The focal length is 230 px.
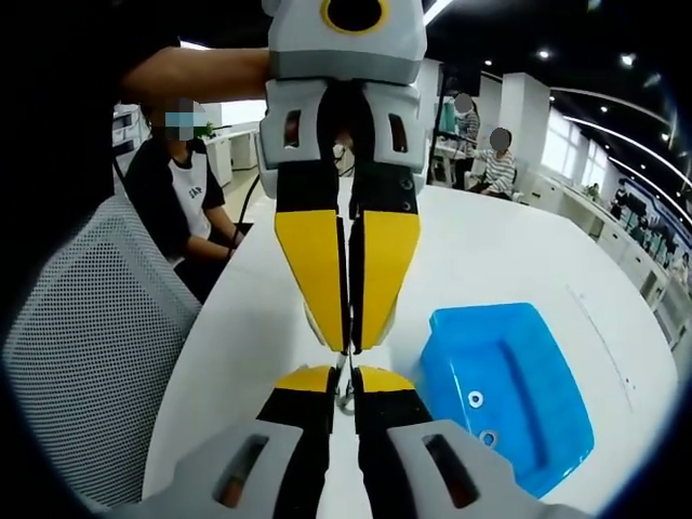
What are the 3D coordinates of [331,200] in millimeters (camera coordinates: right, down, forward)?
(-6, -22, 75)

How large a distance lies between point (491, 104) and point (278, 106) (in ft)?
15.944

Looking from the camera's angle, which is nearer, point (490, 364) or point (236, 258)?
point (490, 364)

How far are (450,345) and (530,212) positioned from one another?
28.28 inches

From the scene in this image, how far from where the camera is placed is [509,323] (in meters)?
0.181

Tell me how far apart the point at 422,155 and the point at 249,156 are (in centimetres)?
432.3

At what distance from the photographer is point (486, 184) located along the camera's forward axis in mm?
1805

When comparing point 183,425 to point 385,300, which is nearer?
point 385,300

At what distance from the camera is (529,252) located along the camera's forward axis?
36.4 cm

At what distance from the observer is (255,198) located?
8.246 ft

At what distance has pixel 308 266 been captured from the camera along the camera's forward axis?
2.77 inches

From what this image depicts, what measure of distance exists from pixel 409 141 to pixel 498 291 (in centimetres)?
27.1

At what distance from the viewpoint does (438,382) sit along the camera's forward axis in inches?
5.69

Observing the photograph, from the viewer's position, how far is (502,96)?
8.172 feet

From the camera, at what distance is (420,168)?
3.34 inches

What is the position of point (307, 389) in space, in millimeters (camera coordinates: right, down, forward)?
(-16, 50, 80)

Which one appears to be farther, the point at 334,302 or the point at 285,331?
the point at 285,331

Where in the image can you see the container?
(546, 438)

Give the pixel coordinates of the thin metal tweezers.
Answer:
(346, 397)
